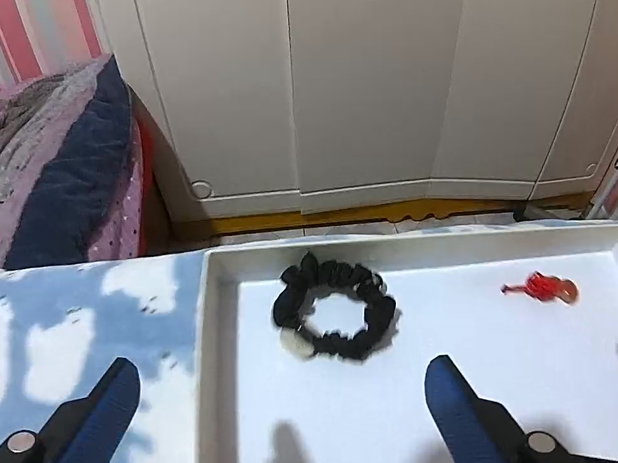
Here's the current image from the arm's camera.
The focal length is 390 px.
1. From the camera, how far is the black scrunchie seen at (356, 280)? Give it in m.
0.222 m
2. Grasp planning: width of the black scrunchie seen at (356, 280)? Give it in m.
0.064 m
